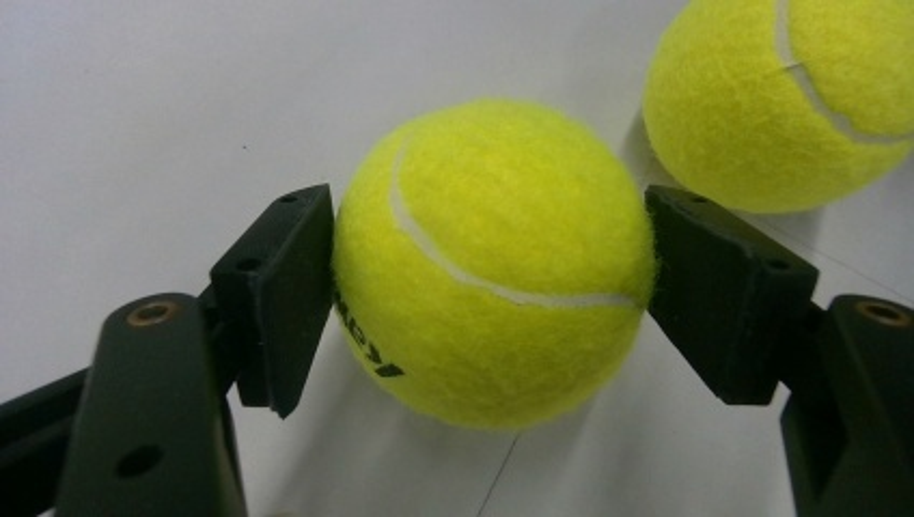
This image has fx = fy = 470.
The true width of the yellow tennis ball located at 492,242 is 54 mm.
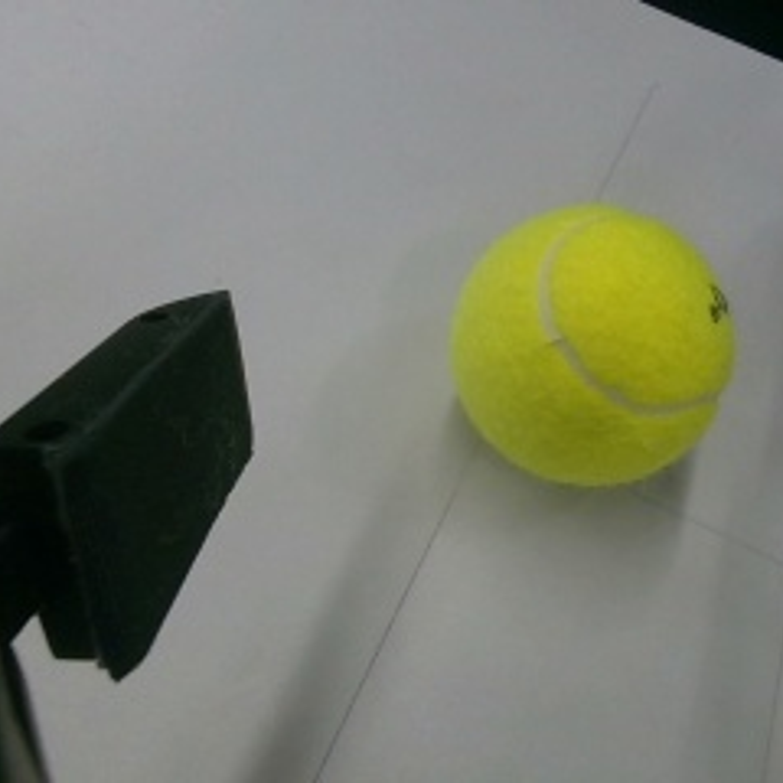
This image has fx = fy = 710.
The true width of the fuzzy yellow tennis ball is 62 mm.
